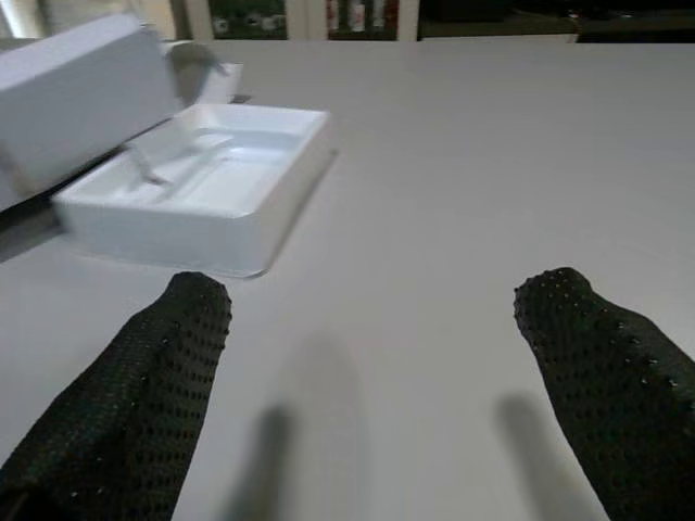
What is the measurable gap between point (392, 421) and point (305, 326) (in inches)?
2.06

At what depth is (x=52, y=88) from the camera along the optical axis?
8.29 inches

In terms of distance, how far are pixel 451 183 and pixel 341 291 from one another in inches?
4.60

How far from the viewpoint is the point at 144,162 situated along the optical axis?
0.832 ft

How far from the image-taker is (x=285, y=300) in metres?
0.187

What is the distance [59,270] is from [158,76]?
0.418ft

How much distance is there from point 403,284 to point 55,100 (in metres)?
0.188

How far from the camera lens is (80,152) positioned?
23.1 cm

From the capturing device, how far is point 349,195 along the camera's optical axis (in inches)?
10.21

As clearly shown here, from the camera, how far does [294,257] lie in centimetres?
21.1

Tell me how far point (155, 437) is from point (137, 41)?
242mm

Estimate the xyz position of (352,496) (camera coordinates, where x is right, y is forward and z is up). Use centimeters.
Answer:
(0.1, 12.2, -6.8)

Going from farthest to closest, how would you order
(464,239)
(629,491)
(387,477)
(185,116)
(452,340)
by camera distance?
(185,116), (464,239), (452,340), (387,477), (629,491)

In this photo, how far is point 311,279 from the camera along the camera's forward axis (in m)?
0.198

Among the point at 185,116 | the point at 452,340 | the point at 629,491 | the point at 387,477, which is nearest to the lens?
the point at 629,491

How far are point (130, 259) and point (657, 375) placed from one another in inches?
8.29

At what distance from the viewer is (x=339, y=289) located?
193 millimetres

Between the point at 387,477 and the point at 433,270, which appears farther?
the point at 433,270

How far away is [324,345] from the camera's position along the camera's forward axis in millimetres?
167

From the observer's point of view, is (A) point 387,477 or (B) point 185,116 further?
(B) point 185,116

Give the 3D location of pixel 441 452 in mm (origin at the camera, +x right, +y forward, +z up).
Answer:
(28, 132, -61)

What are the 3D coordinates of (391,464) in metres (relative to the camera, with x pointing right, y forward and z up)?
(0.013, 0.130, -0.063)

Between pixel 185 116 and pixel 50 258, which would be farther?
pixel 185 116
